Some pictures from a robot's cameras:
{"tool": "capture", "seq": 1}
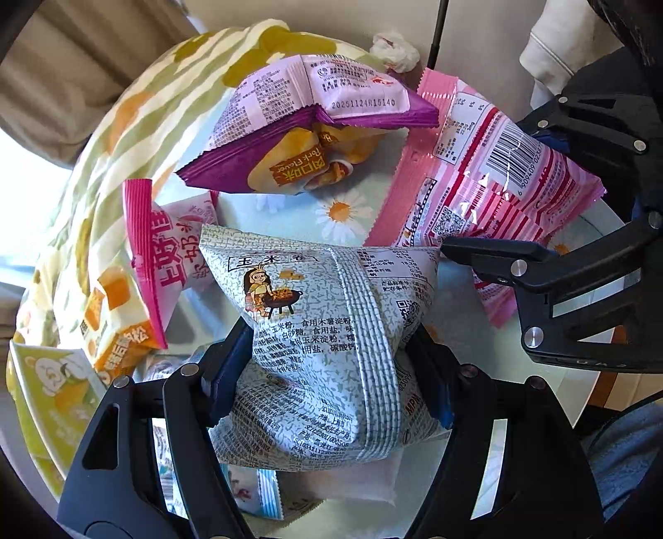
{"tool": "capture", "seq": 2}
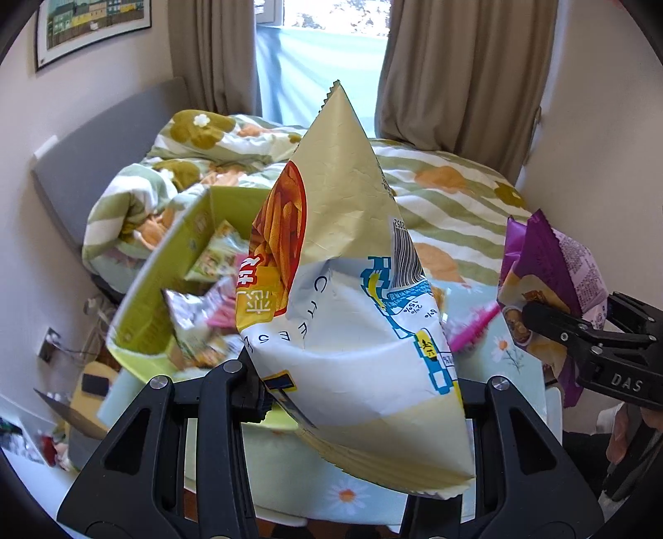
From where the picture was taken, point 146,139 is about 0.960 meters away.
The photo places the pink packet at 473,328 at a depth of 0.303 meters.
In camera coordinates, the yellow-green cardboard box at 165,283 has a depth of 0.303 meters.
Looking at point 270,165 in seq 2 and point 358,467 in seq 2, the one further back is point 270,165 in seq 2.
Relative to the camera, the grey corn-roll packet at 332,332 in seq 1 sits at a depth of 0.064 meters.
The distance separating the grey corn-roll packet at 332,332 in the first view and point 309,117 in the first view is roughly 0.087 meters.
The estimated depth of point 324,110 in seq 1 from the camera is 0.095 meters.
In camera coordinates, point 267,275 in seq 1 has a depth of 0.079 meters.
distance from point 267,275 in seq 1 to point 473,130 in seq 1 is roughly 0.102 meters
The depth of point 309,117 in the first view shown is 0.099 meters.
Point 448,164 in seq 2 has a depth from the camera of 1.023 meters.
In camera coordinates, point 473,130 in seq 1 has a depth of 0.089 meters.
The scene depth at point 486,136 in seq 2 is 1.148 meters.
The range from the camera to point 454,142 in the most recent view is 1.171 meters.
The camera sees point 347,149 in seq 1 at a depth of 0.120 meters.
